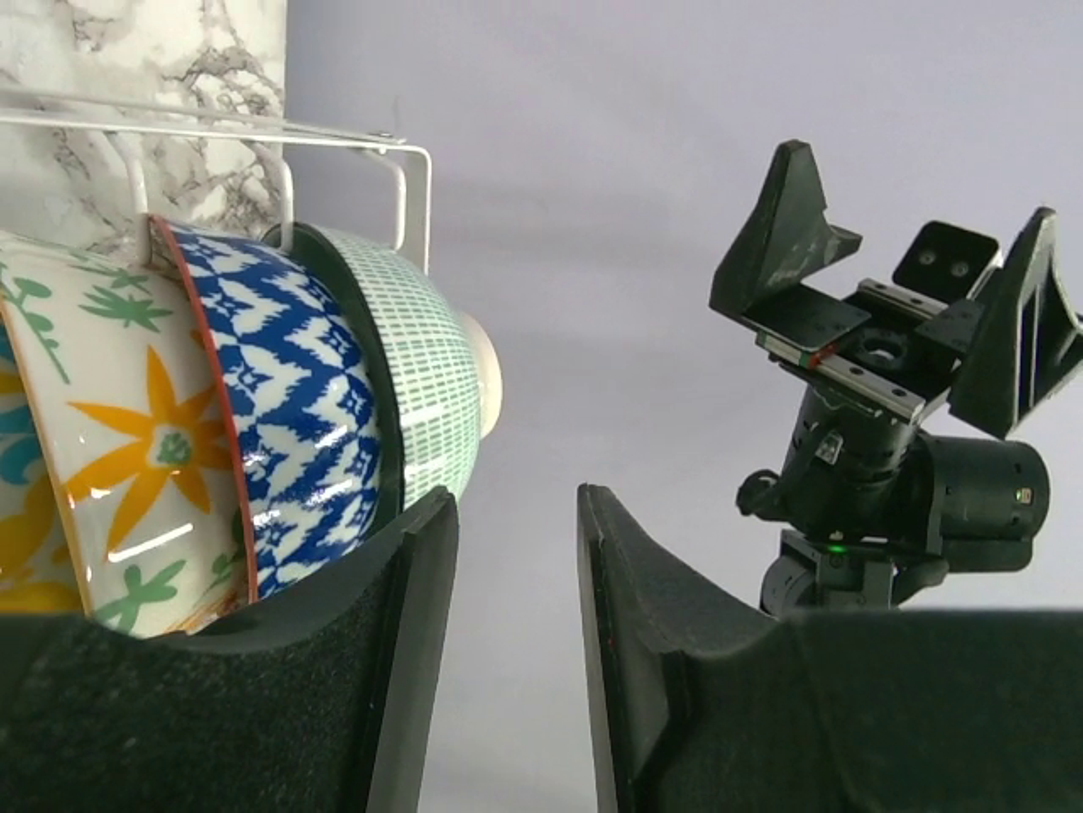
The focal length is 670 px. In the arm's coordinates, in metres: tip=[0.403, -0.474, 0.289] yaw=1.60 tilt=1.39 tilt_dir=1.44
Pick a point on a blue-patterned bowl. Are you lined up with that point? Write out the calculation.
Blue-patterned bowl: pixel (295, 376)
Where the gripper would land, going straight down: (322, 466)
Gap right in the picture ≈ 0.015 m (measured in the arm's xy plane; from this camera angle, the point appears left of the landing spot)
Gap up in the picture ≈ 0.014 m
Picture right, in the arm's axes = (cos(yaw), sin(yaw)) = (cos(1.60), sin(1.60)) = (-0.029, 1.000)
Picture up, in the arm's axes = (-sin(yaw), cos(yaw)) = (-1.000, -0.029)
Move = gap right × picture right + gap up × picture up = 0.015 × (-0.029, 1.000) + 0.014 × (-1.000, -0.029) = (-0.014, 0.015) m
New position = tip + move = (0.403, -0.474) + (-0.014, 0.015) = (0.389, -0.459) m
Length of the move = √((-0.014)² + 0.015²) = 0.021 m
Lined up (within 0.02 m)? 0.021 ≥ 0.02, so no
